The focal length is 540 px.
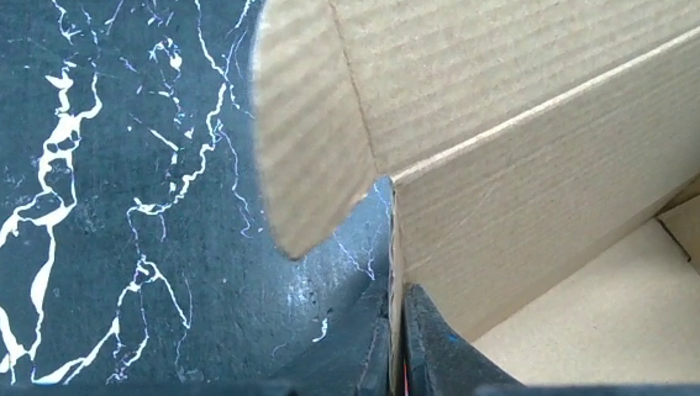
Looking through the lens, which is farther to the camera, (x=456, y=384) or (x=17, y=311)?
(x=17, y=311)

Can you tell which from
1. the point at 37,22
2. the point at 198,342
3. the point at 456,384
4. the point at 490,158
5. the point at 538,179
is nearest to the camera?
the point at 456,384

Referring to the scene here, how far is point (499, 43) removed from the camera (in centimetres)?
11.3

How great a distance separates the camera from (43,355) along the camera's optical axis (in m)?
0.25

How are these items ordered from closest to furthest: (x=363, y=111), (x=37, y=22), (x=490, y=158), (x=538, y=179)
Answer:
(x=363, y=111)
(x=490, y=158)
(x=538, y=179)
(x=37, y=22)

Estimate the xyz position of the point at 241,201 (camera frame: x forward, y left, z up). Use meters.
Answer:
(0.272, 0.053, -0.002)

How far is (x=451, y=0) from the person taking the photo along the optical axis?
0.10 meters

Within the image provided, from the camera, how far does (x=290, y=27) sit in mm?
89

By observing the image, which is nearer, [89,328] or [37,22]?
[89,328]

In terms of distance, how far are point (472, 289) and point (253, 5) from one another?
0.20m

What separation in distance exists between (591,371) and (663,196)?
0.301ft

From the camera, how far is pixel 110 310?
0.26 m

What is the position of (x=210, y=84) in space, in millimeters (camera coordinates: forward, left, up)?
(292, 72, 59)

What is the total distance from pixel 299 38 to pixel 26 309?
22.8 centimetres

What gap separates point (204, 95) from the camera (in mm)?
289

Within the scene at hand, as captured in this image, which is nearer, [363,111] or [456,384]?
[456,384]

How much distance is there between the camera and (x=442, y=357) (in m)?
0.09

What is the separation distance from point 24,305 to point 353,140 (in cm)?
22.1

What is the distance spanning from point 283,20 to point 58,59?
25.3cm

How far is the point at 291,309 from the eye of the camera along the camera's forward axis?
255 millimetres

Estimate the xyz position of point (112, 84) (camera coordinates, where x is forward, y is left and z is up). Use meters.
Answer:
(0.291, 0.120, 0.058)

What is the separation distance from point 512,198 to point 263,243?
144 millimetres

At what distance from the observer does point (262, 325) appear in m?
0.25
